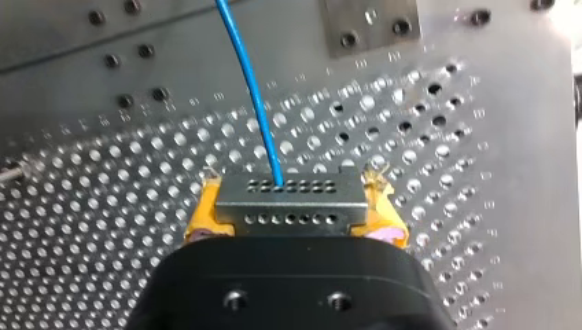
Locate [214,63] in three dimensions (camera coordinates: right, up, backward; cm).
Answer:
(-5.1, 7.2, -28.2)

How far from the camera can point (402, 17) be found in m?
0.238

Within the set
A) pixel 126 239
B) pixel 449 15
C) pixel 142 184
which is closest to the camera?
pixel 449 15

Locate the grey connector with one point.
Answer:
(288, 195)

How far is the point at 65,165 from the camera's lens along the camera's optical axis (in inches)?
13.72

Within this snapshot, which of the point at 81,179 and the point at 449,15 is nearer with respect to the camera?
the point at 449,15

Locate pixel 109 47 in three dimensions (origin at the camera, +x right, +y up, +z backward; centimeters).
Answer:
(-13.0, 8.8, -29.9)

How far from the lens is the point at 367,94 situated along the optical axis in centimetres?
26.1

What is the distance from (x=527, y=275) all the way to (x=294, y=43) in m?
0.217

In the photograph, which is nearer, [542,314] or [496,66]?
[496,66]

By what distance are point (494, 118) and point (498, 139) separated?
1.3 cm

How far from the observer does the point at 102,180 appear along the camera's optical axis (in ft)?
1.127

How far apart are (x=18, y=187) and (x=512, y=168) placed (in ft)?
1.312

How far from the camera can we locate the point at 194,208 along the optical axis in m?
0.330

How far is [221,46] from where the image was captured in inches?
10.88

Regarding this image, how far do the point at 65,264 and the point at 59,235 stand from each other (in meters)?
0.031

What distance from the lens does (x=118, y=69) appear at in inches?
11.94

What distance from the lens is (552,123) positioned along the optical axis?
0.785 ft
